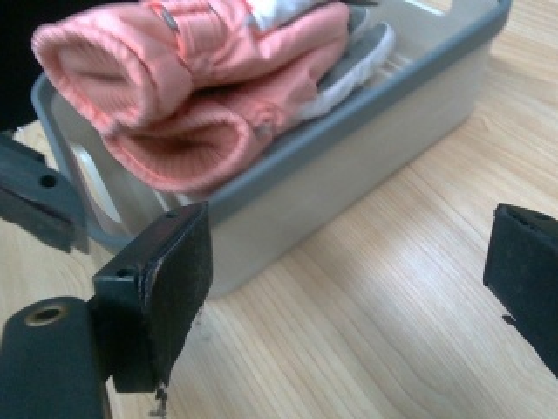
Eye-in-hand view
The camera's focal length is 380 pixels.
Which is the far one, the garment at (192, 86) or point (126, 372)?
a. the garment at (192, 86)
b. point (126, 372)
a.
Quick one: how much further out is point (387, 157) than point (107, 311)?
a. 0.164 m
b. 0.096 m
a.
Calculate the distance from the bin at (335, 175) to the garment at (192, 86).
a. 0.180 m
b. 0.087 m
b.
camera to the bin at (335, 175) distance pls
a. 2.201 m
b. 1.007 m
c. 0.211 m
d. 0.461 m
c.
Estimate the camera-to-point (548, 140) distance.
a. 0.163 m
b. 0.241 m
b.
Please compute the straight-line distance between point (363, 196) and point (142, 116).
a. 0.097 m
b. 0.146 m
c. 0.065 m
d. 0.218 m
b.
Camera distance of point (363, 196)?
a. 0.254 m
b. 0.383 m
a.
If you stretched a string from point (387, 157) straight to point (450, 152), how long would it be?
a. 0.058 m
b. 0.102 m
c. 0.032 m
a.
